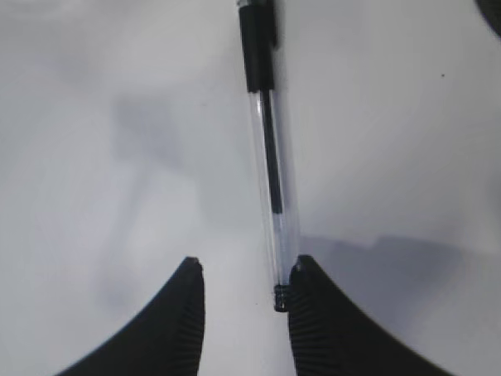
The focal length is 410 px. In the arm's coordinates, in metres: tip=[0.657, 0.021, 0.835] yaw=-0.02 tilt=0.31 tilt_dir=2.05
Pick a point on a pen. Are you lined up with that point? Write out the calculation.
Pen: at (267, 157)
Spot straight below the gripper: (257, 232)
Gap right in the image ≈ 0.003 m
Gap up in the image ≈ 0.029 m
Image right, in the arm's axes = (cos(yaw), sin(yaw)) = (cos(-0.02), sin(-0.02)) = (1.000, -0.020)
Image up, in the arm's axes = (-sin(yaw), cos(yaw)) = (0.020, 1.000)
Move = gap right × image right + gap up × image up = 0.003 × (1.000, -0.020) + 0.029 × (0.020, 1.000) = (0.004, 0.029) m
Goal = tip + move = (0.657, 0.021) + (0.004, 0.029) = (0.661, 0.050) m
Distance to move = √(0.004² + 0.029²) = 0.029 m
Lined up (within 0.02 m)? 0.029 ≥ 0.02, so no
